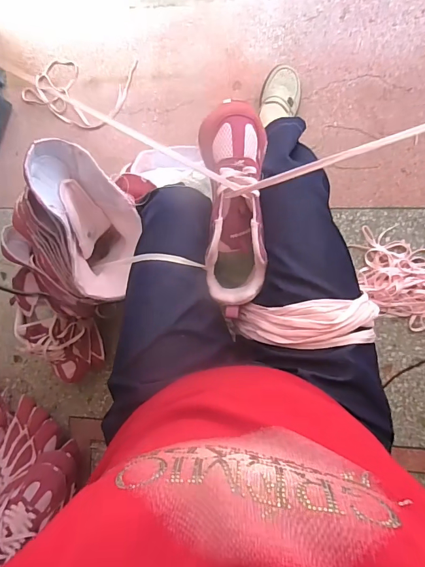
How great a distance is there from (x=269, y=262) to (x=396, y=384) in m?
0.590

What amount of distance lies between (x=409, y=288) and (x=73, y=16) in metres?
1.109

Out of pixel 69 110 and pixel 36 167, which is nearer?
pixel 36 167

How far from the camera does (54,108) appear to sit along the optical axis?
1001mm

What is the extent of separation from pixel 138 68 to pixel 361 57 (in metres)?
0.543

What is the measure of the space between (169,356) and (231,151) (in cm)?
27.2

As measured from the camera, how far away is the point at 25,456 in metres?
0.897

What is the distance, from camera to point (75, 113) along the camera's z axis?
0.992 metres

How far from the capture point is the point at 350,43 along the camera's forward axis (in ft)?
3.098

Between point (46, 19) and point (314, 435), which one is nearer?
point (314, 435)

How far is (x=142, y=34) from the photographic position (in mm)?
993

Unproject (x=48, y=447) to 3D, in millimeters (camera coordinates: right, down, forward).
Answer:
(-389, 387, 909)

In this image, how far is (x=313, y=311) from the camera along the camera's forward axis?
488mm

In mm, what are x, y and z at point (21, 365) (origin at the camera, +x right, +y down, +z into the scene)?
(-514, 220, 1023)

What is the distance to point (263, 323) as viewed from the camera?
0.516 m

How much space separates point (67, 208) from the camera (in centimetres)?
53.4

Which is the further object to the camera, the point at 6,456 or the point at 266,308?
the point at 6,456

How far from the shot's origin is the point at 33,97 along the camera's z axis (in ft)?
3.295

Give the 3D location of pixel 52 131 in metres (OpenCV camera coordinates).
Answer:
(-0.428, -0.407, 1.006)

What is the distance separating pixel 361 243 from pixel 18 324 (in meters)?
0.781

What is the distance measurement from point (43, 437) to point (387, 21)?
1.282 metres

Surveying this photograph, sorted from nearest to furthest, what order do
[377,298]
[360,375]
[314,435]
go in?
[314,435], [360,375], [377,298]

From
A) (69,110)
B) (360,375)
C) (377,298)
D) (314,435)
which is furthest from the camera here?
(69,110)
